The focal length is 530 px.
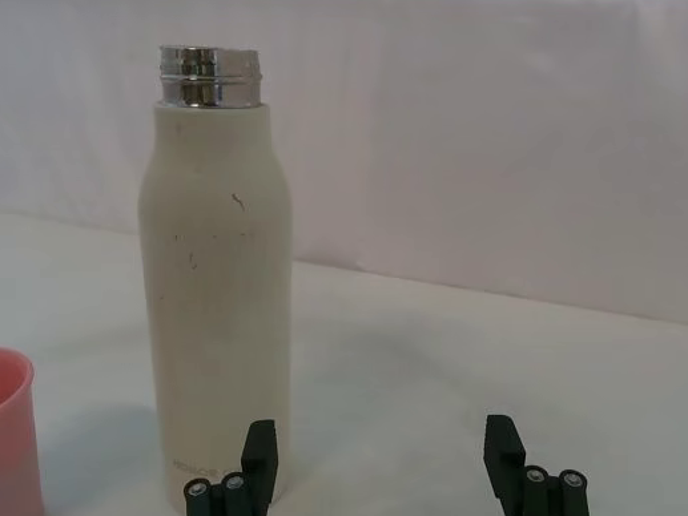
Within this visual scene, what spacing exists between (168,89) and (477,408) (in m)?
0.278

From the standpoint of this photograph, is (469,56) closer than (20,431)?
No

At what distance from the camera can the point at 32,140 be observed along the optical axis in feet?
2.040

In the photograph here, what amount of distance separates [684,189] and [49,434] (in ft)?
1.700

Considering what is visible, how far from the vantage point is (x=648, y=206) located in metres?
0.457

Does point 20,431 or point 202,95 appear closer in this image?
point 202,95

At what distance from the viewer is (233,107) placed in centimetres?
21.0

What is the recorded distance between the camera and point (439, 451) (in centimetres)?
31.7

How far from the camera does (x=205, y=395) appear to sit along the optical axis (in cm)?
23.9

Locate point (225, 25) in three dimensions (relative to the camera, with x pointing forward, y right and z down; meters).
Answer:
(0.506, -0.113, -0.222)

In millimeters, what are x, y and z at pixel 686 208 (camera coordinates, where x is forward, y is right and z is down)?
(448, 301, -44)

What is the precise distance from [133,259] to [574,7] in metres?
0.488

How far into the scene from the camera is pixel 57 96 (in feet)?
1.933

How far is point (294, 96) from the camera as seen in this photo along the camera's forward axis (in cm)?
51.3

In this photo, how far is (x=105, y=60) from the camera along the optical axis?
55.5 centimetres

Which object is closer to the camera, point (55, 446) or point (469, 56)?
point (55, 446)

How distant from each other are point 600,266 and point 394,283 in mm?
201

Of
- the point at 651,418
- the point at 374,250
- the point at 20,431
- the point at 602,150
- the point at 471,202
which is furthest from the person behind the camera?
the point at 374,250

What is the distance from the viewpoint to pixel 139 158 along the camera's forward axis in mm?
590

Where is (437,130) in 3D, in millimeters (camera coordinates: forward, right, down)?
(487, 87, -118)

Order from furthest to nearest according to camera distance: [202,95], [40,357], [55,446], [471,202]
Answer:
[471,202] > [40,357] > [55,446] > [202,95]

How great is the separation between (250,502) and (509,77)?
0.417m

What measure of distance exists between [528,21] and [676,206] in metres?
0.207
